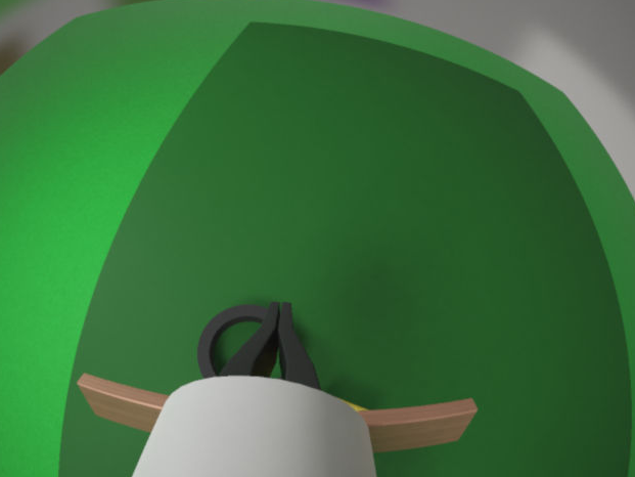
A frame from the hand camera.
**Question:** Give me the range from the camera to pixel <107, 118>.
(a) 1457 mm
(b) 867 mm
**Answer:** (a) 1457 mm

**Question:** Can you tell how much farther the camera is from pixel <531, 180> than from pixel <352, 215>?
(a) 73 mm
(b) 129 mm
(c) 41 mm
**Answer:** (b) 129 mm

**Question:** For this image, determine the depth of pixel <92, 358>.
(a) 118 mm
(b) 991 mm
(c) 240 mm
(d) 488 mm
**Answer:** (c) 240 mm

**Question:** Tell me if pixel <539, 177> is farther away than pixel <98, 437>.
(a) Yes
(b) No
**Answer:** (a) Yes

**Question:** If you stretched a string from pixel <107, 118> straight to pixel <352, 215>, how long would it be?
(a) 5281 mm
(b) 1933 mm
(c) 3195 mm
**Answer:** (b) 1933 mm

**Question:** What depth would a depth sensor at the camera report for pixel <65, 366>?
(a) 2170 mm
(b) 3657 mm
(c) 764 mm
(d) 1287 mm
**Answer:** (c) 764 mm

